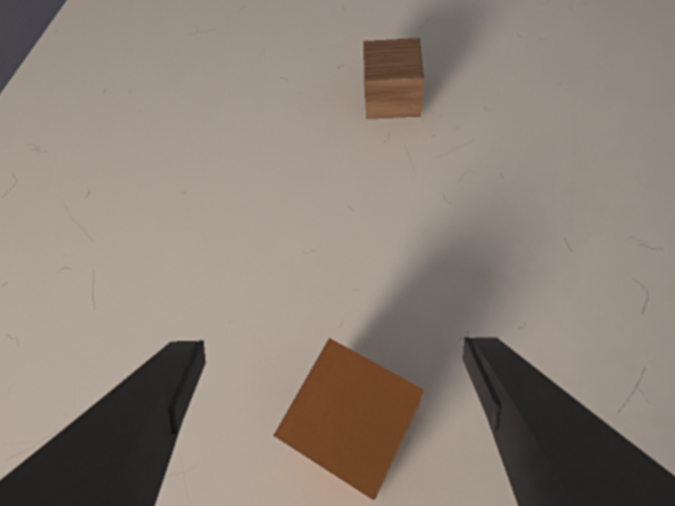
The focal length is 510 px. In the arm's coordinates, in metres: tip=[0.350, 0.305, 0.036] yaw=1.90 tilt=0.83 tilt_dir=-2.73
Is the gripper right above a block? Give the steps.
Block: at (351, 417)
Spot straight below the gripper: (358, 416)
Error right in the picture ≈ -0.003 m
Error up in the picture ≈ 0.000 m
Picture right, in the arm's axes = (cos(yaw), sin(yaw)) = (cos(1.90), sin(1.90)) = (-0.323, 0.946)
Picture up, in the arm's axes = (-sin(yaw), cos(yaw)) = (-0.946, -0.323)
Move = error right × picture right + error up × picture up = -0.003 × (-0.323, 0.946) + 0.000 × (-0.946, -0.323) = (0.001, -0.003) m
New position = tip + move = (0.350, 0.305) + (0.001, -0.003) = (0.351, 0.302) m
Distance to move = √(0.001² + (-0.003)²) = 0.003 m
Lined up (within 0.02 m)? 0.003 < 0.02, so yes
